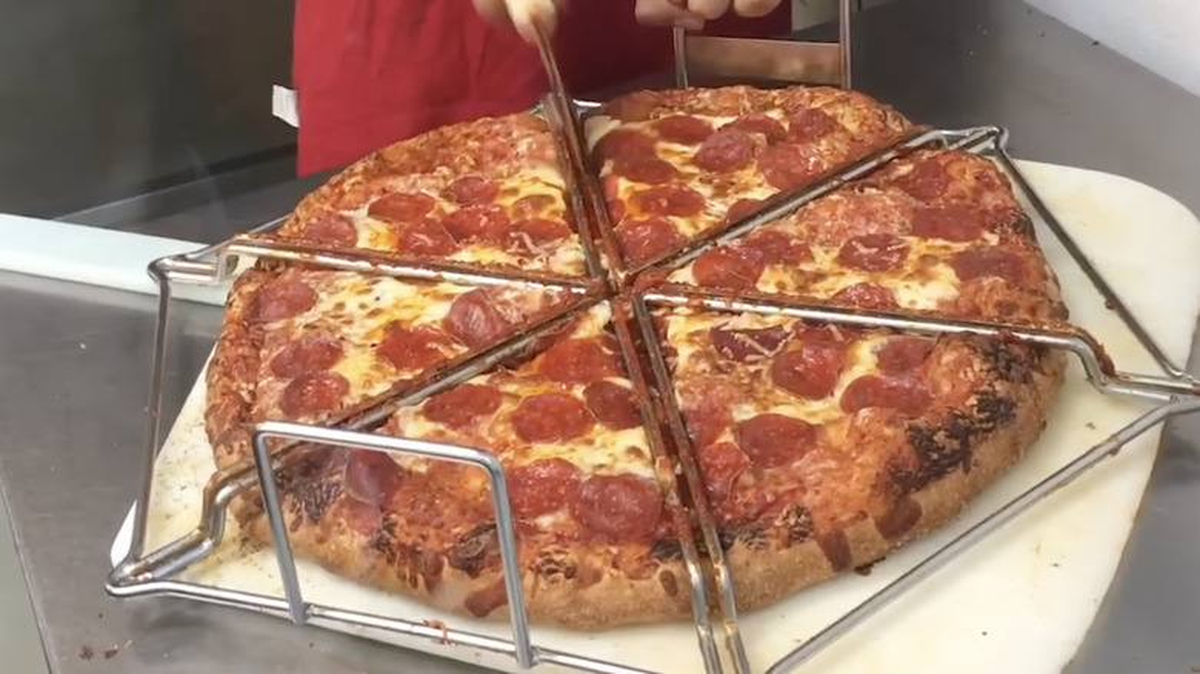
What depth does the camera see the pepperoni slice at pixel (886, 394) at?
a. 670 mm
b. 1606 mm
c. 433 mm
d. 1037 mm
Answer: d
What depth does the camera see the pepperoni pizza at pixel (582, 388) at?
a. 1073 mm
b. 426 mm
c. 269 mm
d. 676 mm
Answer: a
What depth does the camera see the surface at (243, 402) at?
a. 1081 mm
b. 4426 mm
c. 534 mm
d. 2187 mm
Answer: a
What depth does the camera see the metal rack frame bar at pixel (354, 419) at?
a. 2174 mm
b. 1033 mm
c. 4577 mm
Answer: b
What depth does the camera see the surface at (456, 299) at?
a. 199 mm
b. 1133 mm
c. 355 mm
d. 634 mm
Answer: b
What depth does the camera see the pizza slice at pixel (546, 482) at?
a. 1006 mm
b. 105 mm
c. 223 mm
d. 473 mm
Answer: a
